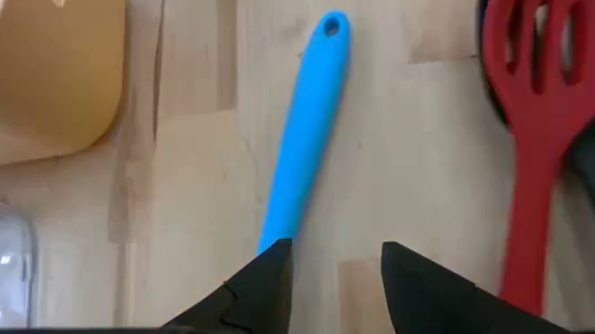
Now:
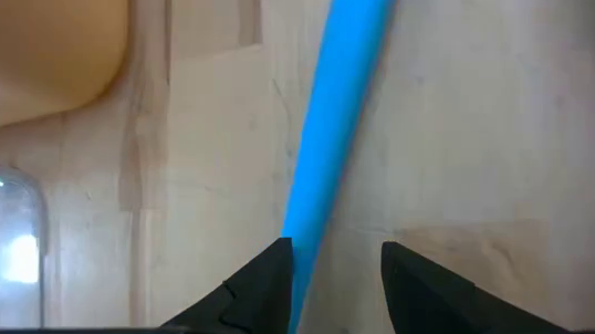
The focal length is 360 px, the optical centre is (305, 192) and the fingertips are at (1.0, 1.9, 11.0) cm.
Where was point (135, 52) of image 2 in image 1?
[127, 110]
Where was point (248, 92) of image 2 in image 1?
[224, 147]
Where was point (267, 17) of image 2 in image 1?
[241, 88]
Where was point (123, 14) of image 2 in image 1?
[118, 79]
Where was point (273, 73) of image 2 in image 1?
[245, 133]
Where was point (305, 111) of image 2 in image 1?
[275, 160]
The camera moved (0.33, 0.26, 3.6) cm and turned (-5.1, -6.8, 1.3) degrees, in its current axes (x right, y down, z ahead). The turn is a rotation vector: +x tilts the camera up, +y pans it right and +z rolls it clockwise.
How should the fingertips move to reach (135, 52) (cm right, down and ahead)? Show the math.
Same point in image 1: (127, 110)
Lens distortion: small
With the camera's turn undone = (127, 110) rotated by (5.1, 6.8, -1.3) degrees = (172, 84)
Parallax in x = 172 - 135 = 37 px
Pixels from centre = 172 - 305 = -133 px
Depth = (focal length * move right - pixels from centre * move ahead) / parallax = (360 * 0.33 - (-133) * 3.6) / 37 = (118.8 - (-478.8)) / 37 = 597.6 / 37 = 16.2 cm
Right of the camera = (x - centre x) * depth / focal length = (135 - 305) * 16.2 / 360 = -7.7 cm
Down from the camera = (y - centre y) * depth / focal length = (52 - 192) * 16.2 / 360 = -6.3 cm
Offset = (right, down, depth) - fingertips = (-7.7, -6.3, 16.2) - (1.0, 1.9, 11.0) = (-8.7, -8.2, 5.2) cm
If I closed now, would that point be between the fingertips? no
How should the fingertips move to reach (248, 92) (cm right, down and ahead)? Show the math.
Same point in image 1: (224, 147)
Lens distortion: small
With the camera's turn undone = (224, 147) rotated by (5.1, 6.8, -1.3) degrees = (266, 117)
Parallax in y = 117 - 92 = 25 px
Pixels from centre = 117 - 192 = -75 px
Depth = (focal length * move down - pixels from centre * move ahead) / parallax = (360 * 0.26 - (-75) * 3.6) / 25 = (93.6 - (-270)) / 25 = 363.6 / 25 = 14.5 cm
Right of the camera = (x - centre x) * depth / focal length = (248 - 305) * 14.5 / 360 = -2.3 cm
Down from the camera = (y - centre y) * depth / focal length = (92 - 192) * 14.5 / 360 = -4.0 cm
Offset = (right, down, depth) - fingertips = (-2.3, -4.0, 14.5) - (1.0, 1.9, 11.0) = (-3.3, -5.9, 3.5) cm
If I closed now, would that point be between the fingertips? no
